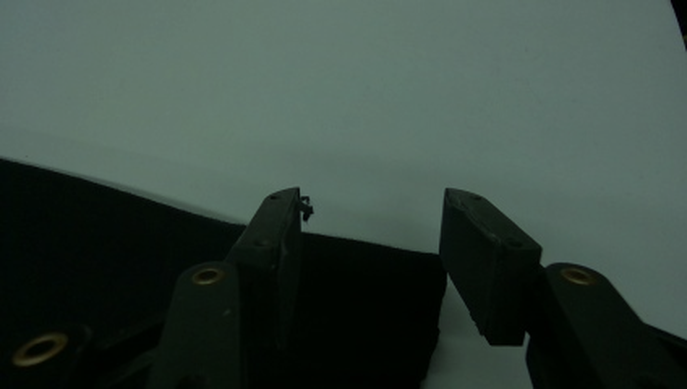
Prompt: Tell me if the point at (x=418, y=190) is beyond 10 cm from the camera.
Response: yes

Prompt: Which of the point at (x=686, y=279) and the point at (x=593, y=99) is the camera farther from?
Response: point at (x=593, y=99)

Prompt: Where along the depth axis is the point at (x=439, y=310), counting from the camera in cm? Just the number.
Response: 13.0

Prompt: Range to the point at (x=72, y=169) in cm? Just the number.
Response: 17.7

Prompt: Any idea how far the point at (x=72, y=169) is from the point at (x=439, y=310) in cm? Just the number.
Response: 18.8

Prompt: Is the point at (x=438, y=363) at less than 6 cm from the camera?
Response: no

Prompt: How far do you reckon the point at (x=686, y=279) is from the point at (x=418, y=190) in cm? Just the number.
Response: 10.3

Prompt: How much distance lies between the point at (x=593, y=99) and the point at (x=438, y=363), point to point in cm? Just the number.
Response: 14.7

